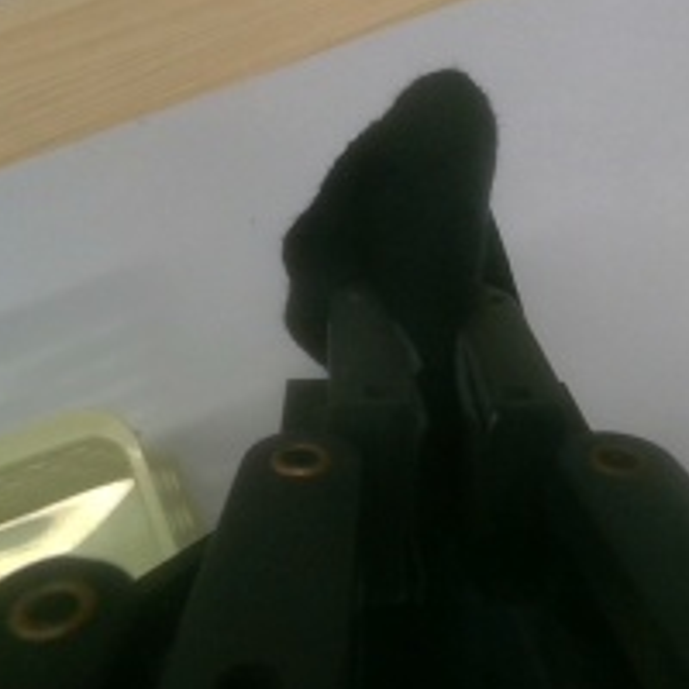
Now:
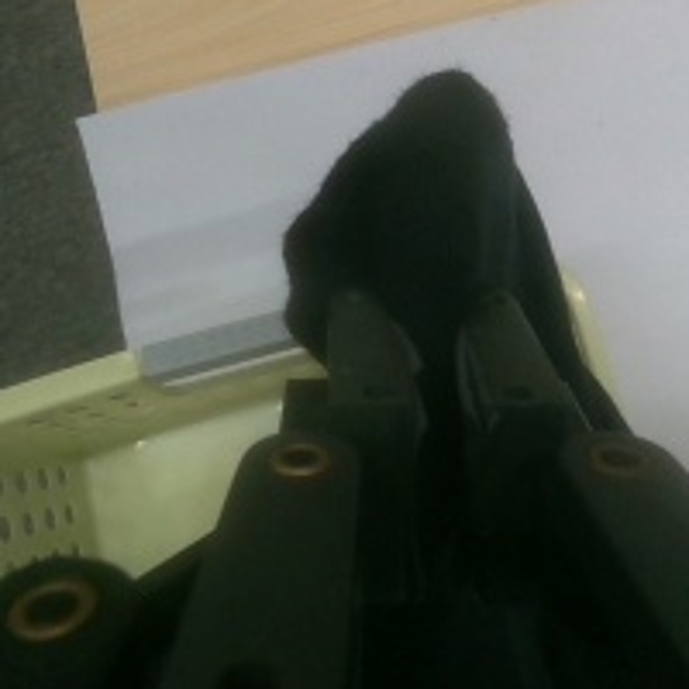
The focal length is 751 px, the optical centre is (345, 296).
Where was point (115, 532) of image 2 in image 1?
out of view
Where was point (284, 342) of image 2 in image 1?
out of view
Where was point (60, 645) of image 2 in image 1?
on the gripper
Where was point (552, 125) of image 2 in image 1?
[206, 229]
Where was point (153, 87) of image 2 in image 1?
out of view
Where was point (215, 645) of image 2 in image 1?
on the gripper
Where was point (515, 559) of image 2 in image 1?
on the gripper
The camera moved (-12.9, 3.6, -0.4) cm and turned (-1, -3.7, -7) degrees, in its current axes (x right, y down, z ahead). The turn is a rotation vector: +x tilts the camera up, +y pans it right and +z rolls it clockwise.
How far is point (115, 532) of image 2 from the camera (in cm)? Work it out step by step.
Same point in image 1: out of view, so can't triangulate
Depth ≈ 31.3 cm
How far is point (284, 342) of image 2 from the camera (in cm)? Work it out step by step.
Same point in image 1: out of view, so can't triangulate
Depth ≈ 24.5 cm
